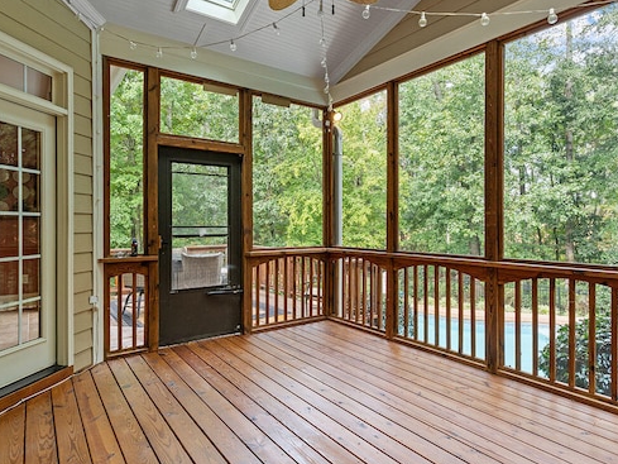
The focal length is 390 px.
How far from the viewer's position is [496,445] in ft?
6.93

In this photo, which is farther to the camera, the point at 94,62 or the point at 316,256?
the point at 316,256

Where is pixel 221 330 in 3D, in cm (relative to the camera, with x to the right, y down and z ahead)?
(-93, 105, 424)

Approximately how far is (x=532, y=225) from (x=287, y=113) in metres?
3.06

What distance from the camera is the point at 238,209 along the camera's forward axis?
4272 mm

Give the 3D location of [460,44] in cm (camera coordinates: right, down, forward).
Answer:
(132, -163, 330)

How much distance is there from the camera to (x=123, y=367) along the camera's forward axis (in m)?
3.38

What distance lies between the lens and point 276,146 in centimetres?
476

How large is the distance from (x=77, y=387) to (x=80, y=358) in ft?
1.19

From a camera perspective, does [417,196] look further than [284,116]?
No

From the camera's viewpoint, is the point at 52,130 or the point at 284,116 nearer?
the point at 52,130

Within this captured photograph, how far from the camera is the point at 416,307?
3.83 m

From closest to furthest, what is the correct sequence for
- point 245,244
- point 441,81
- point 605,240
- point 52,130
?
point 605,240 → point 52,130 → point 441,81 → point 245,244

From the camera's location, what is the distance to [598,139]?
2.58 meters

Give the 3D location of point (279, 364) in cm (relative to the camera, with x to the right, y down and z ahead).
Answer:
(-25, 114, 340)

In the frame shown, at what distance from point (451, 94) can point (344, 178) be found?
1.76 m

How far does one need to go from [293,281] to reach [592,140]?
10.7 ft

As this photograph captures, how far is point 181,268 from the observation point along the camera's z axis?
3.97 metres

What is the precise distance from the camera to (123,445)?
2.18 metres

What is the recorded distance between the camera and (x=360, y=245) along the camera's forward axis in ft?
15.4

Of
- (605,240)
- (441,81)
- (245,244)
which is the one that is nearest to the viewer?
(605,240)

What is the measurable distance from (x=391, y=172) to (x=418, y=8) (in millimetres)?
1629

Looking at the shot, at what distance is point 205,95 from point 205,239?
1519 mm
